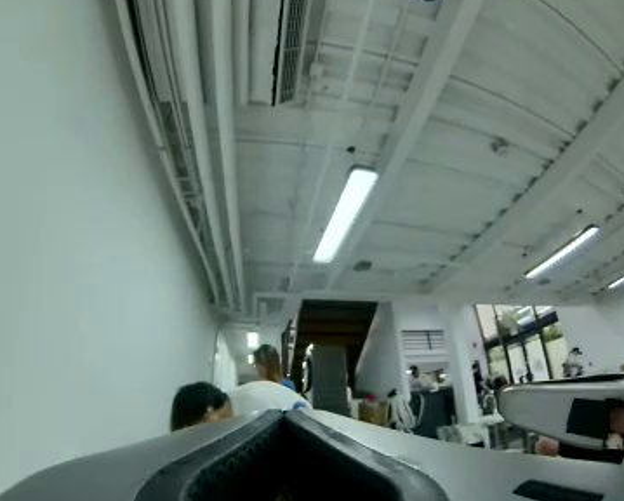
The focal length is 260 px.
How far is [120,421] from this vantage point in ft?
3.161

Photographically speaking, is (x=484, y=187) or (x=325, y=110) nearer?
(x=325, y=110)

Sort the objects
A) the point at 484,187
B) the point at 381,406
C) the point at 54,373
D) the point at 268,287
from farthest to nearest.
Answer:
1. the point at 268,287
2. the point at 381,406
3. the point at 484,187
4. the point at 54,373

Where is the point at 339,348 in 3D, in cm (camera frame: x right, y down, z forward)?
(37.5, 125.0, 321.6)

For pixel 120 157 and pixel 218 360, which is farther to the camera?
pixel 218 360

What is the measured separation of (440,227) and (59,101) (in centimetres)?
306.3

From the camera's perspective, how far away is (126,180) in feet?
3.804

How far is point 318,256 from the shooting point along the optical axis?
2473 millimetres

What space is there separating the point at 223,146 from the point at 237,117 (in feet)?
1.264

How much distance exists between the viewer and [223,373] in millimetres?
3427

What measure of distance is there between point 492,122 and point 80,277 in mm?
2653

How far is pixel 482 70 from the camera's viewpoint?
55.39 inches

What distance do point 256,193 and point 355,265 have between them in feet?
4.096

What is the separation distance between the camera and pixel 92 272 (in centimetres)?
88.5

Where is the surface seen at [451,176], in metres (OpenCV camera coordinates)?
(1.197, -0.646, 2.154)

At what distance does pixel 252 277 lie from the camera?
333.8 centimetres

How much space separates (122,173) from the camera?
1.111 meters

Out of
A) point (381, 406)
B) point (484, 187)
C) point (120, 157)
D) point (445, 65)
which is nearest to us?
point (120, 157)

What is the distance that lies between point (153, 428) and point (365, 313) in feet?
9.728

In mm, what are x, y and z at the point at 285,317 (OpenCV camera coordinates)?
(-382, 1006, 3830)

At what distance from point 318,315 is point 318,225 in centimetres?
149.7

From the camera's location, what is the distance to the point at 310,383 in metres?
2.920
